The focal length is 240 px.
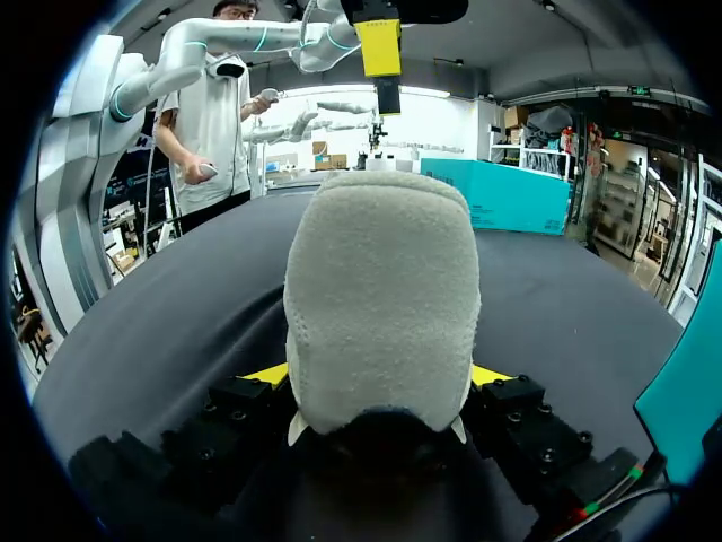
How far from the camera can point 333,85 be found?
342.3 cm

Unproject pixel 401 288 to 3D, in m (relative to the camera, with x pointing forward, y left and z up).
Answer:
(0.061, -0.006, -0.003)

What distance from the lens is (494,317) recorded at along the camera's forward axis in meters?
0.196

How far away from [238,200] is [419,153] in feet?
11.920

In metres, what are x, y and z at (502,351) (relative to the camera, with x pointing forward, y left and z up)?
(0.158, -0.094, -0.057)

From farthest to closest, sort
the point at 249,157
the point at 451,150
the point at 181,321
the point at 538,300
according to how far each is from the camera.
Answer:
the point at 451,150
the point at 249,157
the point at 538,300
the point at 181,321

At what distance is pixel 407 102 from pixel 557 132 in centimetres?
291.8

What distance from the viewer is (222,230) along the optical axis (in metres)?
0.437

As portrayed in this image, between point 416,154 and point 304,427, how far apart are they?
4.180m

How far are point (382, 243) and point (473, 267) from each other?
2.8 centimetres

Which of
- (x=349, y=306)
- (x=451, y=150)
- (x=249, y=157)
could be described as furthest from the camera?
(x=451, y=150)

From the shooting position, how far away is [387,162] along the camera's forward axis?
1.940 meters

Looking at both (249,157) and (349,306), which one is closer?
(349,306)

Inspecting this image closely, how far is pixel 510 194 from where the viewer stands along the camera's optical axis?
415 millimetres

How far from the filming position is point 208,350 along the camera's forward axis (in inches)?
5.71

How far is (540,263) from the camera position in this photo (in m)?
0.308

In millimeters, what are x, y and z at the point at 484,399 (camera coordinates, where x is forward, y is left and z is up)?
(72, -38, -44)

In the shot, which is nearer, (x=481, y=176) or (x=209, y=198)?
(x=481, y=176)

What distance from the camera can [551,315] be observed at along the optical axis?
0.194m

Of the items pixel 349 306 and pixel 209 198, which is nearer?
pixel 349 306

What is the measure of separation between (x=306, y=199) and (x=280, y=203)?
0.302 feet

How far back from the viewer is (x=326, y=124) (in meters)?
2.050

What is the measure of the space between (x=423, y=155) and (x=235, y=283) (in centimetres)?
417.8
